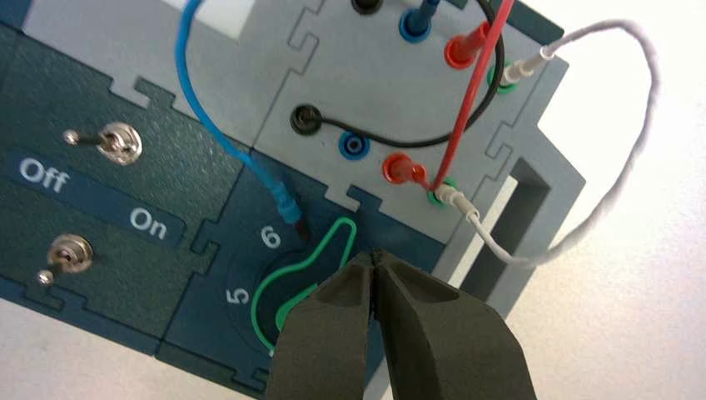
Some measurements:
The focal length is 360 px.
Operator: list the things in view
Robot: gripper, toggle switches, off/on label, colored cables, jacks, board, green outline
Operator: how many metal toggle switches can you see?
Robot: There are two metal toggle switches.
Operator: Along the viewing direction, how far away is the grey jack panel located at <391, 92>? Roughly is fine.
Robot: 15 centimetres
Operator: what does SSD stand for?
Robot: solid-state drive
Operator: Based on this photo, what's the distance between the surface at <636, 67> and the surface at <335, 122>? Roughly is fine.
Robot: 24 centimetres
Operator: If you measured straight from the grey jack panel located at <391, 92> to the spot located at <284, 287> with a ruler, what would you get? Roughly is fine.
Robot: 10 centimetres
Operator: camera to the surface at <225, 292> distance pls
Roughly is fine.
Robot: 16 centimetres
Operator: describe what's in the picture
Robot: A dark gripper hovers over a grey and dark blue-green board with toggle switches, colored cables plugged into jacks, and a green outline next to the numbers 5 and 6.
